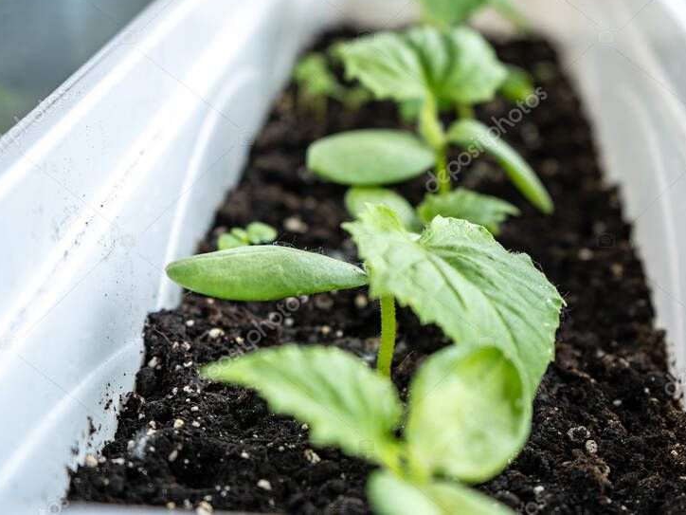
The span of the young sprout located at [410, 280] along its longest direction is 8.8 centimetres.
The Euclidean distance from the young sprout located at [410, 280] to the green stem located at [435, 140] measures 13.1 centimetres.
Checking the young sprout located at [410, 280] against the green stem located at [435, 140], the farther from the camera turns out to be the green stem.
